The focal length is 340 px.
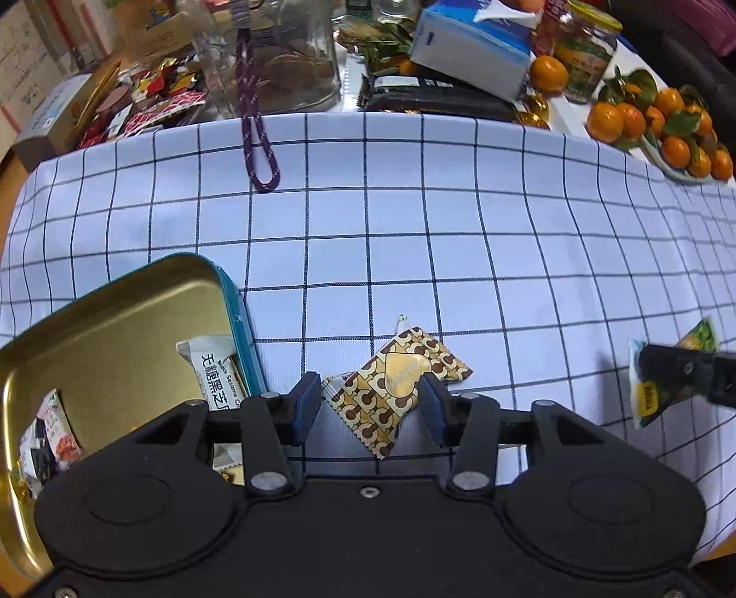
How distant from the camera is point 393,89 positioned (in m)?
0.26

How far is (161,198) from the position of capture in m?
0.22

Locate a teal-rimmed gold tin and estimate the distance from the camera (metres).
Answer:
[115,322], 0.208 metres

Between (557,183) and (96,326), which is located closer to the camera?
(96,326)

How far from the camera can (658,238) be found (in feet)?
0.76

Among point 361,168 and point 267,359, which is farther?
point 361,168

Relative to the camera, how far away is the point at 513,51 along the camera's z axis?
211 millimetres

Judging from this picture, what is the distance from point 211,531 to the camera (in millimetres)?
44

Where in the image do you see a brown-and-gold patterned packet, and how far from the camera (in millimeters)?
(396, 387), 174 millimeters

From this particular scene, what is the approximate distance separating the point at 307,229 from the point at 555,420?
0.20m

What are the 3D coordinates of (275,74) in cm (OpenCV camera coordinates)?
(-8.6, -20.1, 24.9)

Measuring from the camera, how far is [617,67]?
255 millimetres

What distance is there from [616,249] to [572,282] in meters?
0.07

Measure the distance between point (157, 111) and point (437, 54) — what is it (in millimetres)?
266

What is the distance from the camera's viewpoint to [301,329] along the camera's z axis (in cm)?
20.8

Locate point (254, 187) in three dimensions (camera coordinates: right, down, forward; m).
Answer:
(-0.085, -0.081, 0.228)

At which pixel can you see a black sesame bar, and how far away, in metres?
(214, 368), 0.174 metres

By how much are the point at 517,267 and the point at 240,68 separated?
23.4 centimetres

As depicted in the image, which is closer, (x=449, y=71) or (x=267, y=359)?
(x=267, y=359)

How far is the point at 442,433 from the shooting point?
9.9 centimetres
